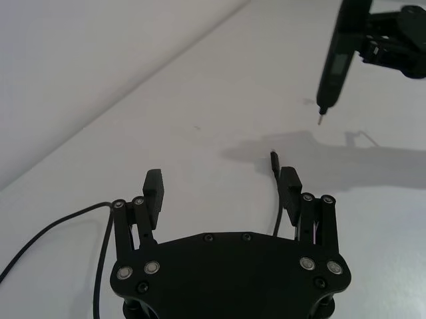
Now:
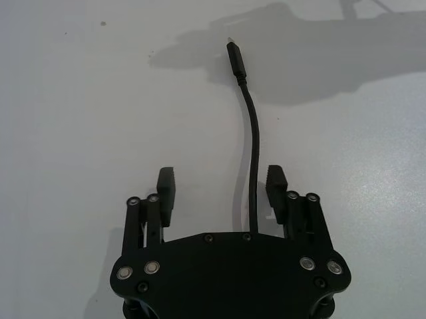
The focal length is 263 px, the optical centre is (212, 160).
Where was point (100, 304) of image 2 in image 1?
hidden
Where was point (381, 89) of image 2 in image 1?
[365, 194]
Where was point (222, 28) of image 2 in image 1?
[268, 141]
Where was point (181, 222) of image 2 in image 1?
hidden
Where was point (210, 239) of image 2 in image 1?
on the gripper
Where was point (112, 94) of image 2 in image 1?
[195, 172]
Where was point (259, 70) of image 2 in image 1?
hidden
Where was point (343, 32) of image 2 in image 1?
[345, 154]
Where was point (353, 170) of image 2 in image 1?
[340, 242]
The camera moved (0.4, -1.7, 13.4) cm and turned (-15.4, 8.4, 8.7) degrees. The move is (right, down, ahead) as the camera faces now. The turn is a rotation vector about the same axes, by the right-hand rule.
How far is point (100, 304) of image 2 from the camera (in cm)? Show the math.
Same point in image 1: hidden, so can't triangulate
Depth by eye ≈ 17.1 cm
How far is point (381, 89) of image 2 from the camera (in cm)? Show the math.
Same point in image 1: (365, 194)
Lens distortion: small
Without the rotation = (365, 194) rotated by (15.4, -8.4, -8.7) degrees = (317, 104)
Parallax in x = 317 - 381 = -64 px
Pixels from centre = 317 - 212 = 105 px
Depth = (focal length · move right - pixels from centre · move ahead) / parallax = (263 · 0.4 - 105 · 13.4) / (-64) = (105.2 - 1407) / (-64) = -1301.8 / (-64) = 20.3 cm
